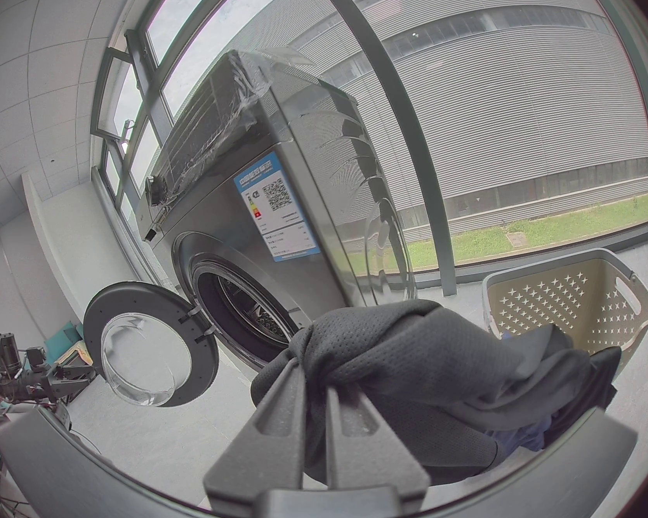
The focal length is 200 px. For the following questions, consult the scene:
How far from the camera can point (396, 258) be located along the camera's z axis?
0.427 meters

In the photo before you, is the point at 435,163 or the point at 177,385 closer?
the point at 177,385

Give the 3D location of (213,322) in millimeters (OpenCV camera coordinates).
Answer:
(-311, 185, 513)

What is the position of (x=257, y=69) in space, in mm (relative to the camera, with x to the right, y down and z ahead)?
(-64, -190, 146)

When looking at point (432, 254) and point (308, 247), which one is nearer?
point (308, 247)

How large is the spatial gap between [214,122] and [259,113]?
2.22 inches

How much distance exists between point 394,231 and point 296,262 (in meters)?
0.303

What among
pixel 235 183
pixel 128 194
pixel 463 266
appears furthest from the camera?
pixel 128 194

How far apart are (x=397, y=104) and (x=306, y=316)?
727 millimetres

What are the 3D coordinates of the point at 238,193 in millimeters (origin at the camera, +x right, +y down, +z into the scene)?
(-95, -74, 209)

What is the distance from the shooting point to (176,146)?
8.30 inches

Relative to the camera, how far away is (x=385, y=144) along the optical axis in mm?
765

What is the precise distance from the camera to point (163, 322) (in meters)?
0.452

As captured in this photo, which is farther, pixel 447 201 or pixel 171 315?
pixel 447 201

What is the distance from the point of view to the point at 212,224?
0.860ft

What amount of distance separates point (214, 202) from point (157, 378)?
0.623m

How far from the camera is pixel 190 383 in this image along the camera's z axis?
507mm

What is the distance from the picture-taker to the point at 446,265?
0.793 meters

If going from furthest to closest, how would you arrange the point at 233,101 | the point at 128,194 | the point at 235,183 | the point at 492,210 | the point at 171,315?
the point at 128,194, the point at 492,210, the point at 171,315, the point at 235,183, the point at 233,101

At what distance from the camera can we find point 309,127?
210mm

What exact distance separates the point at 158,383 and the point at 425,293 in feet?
3.779

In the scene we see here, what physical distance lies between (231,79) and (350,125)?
268 millimetres

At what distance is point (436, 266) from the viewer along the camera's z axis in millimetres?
971
